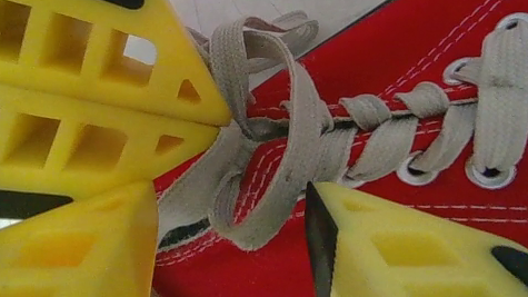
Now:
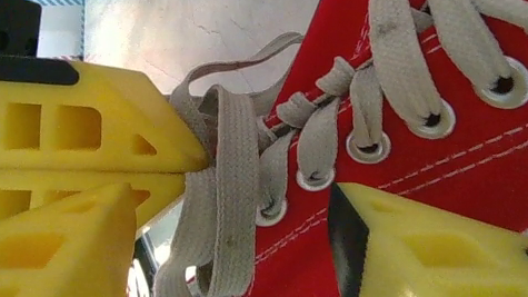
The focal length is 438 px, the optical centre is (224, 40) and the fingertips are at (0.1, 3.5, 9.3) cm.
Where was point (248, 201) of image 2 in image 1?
[305, 177]
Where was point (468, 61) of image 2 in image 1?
out of view
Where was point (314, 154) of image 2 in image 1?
[378, 160]
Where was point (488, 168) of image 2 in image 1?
[518, 228]
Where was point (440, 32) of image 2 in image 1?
out of view
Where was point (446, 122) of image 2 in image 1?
[502, 179]
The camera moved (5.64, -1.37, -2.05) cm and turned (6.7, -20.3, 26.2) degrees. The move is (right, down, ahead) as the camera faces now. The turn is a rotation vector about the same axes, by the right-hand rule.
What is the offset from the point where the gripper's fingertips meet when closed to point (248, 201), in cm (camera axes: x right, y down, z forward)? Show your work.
Same point in image 1: (305, 177)
Lens distortion: small
Corrected for the turn = (305, 177) rotated by (-6.7, 20.3, -26.2) degrees = (569, 162)
Shift in x = 569 - 248 = 321 px
Pixels from centre = 569 - 224 = 345 px
Depth = (focal length * move right - pixels from centre * move ahead) / shift = (438 * 5.64 - 345 * (-2.05)) / 321 = (2470.32 - (-707.25)) / 321 = 3177.57 / 321 = 9.9 cm
Right of the camera = (x - centre x) * depth / focal length = (248 - 224) * 9.9 / 438 = 0.5 cm
Down from the camera = (y - centre y) * depth / focal length = (201 - 40) * 9.9 / 438 = 3.6 cm
Offset = (right, down, depth) - fingertips = (0.5, 3.6, 9.9) - (0.1, 3.5, 9.3) = (0.4, 0.1, 0.6) cm
Would closing now pinch that exact spot? maybe
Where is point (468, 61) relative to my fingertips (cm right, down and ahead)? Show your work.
Same point in image 1: out of view, so can't triangulate
Depth by eye ≈ 7.8 cm
Right of the camera = (x - centre x) * depth / focal length = (468 - 224) * 7.8 / 438 = 4.3 cm
Down from the camera = (y - centre y) * depth / focal length = (61 - 40) * 7.8 / 438 = 0.4 cm
Offset = (right, down, depth) - fingertips = (4.3, 0.4, 7.8) - (0.1, 3.5, 9.3) = (4.2, -3.1, -1.5) cm
Would closing now pinch that exact spot? no
